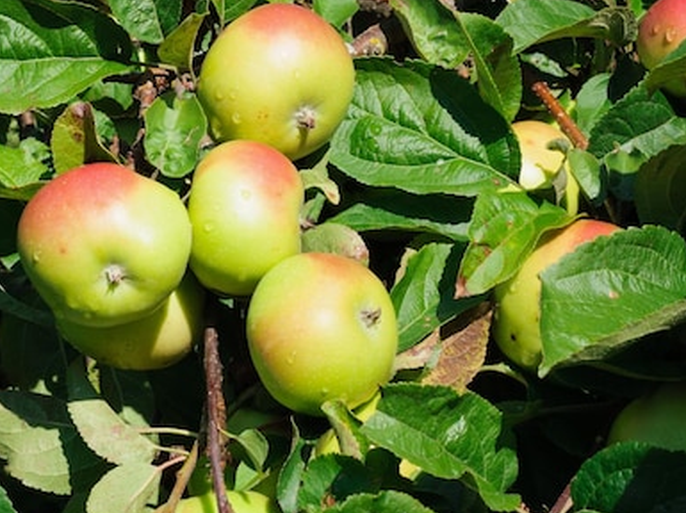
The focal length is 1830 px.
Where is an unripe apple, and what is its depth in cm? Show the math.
Pixel: (104, 243)
Opposite edges: (18, 244), (189, 243)
Size in the image = sqrt((189 - 18)^2 + (244 - 243)^2) = 171 px
True size: about 6.4 cm
Distance from the camera = focal length * true size / size in the image = 1830 * 6.4 / 171 = 68.5 cm
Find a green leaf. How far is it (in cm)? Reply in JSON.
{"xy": [16, 50], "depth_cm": 80.1}
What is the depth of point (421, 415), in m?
0.68
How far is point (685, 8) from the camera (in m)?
0.76
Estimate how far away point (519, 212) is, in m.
0.72
